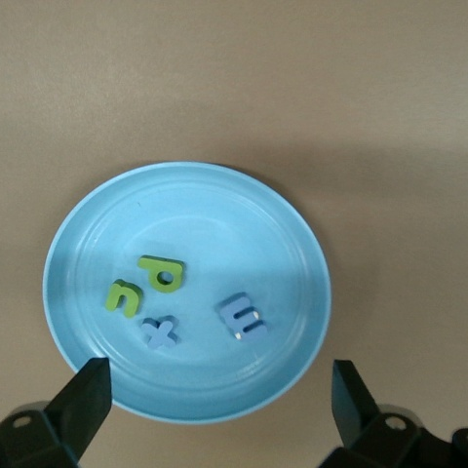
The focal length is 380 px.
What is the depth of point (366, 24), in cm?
24.2
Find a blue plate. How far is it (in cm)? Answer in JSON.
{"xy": [223, 210], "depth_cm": 26.7}
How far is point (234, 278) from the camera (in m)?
0.283
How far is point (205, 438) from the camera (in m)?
0.329
